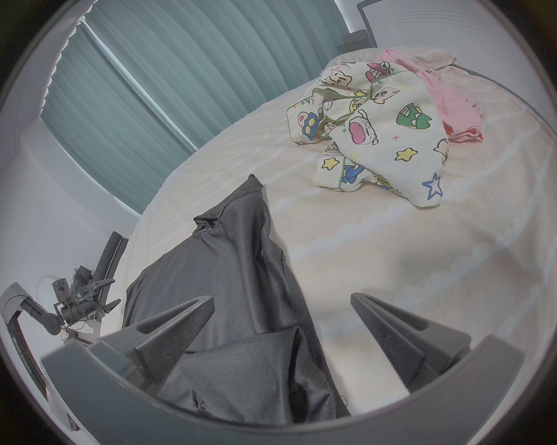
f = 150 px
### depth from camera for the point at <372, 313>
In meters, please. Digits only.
0.07

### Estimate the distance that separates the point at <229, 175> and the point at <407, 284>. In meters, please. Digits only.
0.40

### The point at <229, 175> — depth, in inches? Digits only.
14

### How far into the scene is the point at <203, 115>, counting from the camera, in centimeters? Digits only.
112

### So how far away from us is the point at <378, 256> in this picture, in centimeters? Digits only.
12

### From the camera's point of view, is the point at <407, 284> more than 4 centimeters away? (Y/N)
Y

